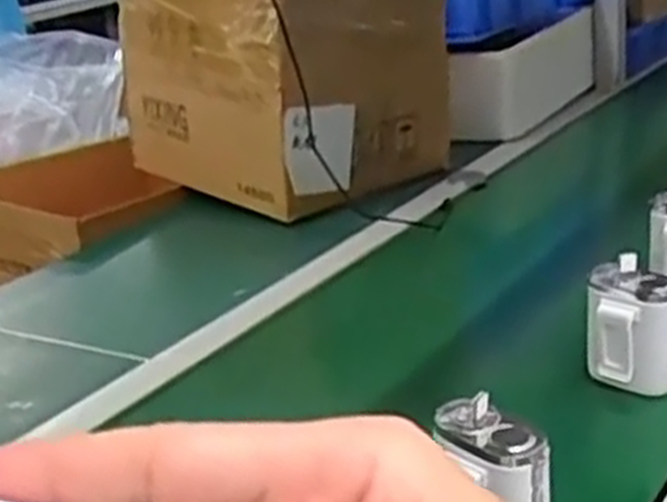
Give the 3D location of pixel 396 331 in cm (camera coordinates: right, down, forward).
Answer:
(6.6, 8.5, 107.9)

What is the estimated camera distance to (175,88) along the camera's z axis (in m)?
1.290

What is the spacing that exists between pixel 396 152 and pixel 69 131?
2.097 feet

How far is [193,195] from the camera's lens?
1.311 metres

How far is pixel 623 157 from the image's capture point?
1.385 meters

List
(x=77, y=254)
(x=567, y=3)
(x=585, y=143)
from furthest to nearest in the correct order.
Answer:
(x=567, y=3) → (x=585, y=143) → (x=77, y=254)

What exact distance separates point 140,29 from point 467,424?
897 mm

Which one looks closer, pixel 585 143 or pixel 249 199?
pixel 249 199

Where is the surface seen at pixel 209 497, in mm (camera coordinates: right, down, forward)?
(-25, 49, 199)

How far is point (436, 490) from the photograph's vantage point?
0.194 m

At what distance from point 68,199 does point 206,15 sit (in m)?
0.436

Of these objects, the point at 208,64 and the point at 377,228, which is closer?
the point at 377,228

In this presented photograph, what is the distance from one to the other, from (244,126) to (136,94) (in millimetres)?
238

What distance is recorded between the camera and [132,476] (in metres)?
0.199

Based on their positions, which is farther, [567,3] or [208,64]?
[567,3]

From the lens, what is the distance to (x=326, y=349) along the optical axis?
3.523 feet

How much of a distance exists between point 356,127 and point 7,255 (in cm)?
46.9

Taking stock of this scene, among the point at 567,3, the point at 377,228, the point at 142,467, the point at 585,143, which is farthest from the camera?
the point at 567,3

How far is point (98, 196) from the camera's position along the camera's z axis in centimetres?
151.9

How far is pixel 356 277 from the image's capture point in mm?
1063

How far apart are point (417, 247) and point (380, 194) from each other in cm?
19.7

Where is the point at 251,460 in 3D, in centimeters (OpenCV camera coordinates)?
(-1.6, 4.1, 19.8)

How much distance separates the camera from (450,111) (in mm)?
1369
